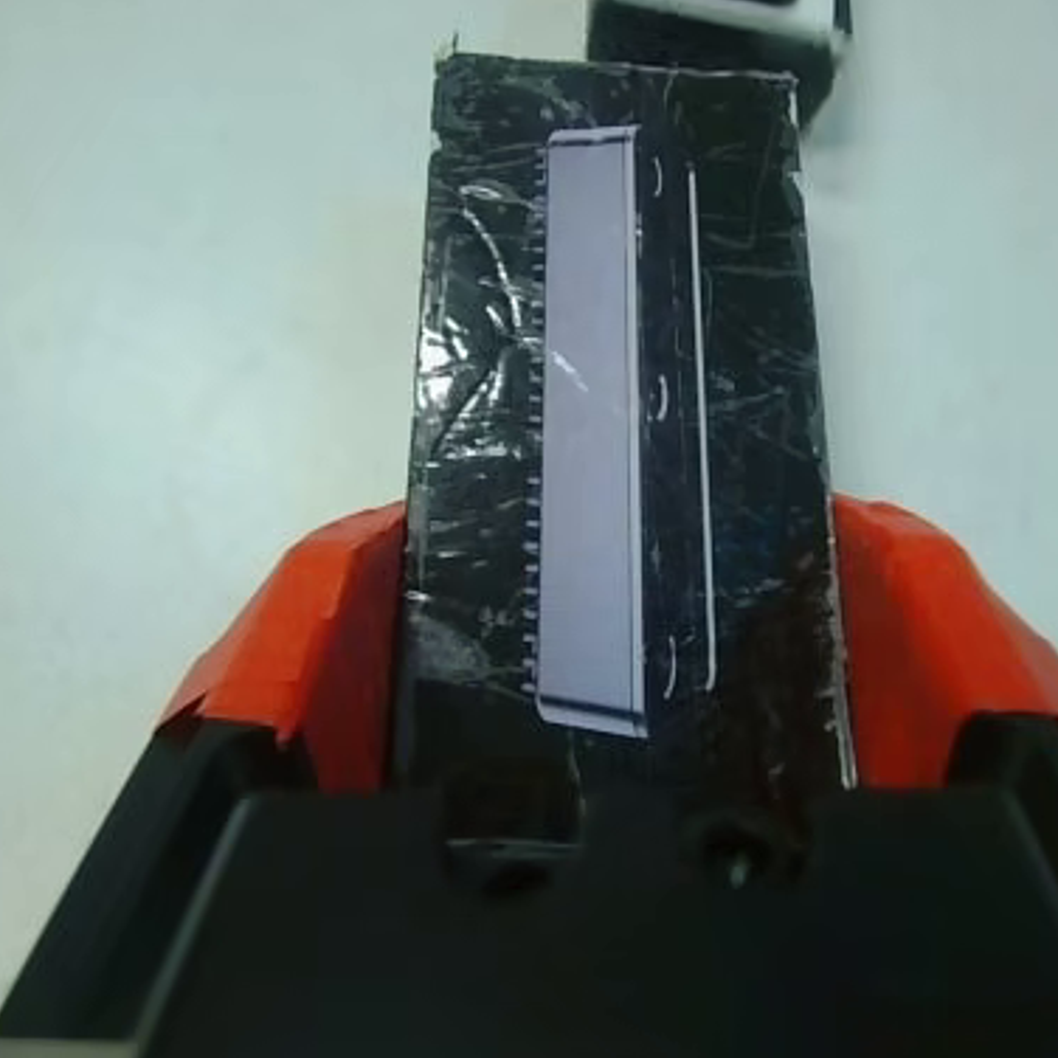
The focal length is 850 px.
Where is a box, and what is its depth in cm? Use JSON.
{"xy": [626, 623], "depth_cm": 10.8}
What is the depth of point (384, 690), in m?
0.103
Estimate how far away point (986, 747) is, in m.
0.082
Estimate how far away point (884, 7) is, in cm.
19.8
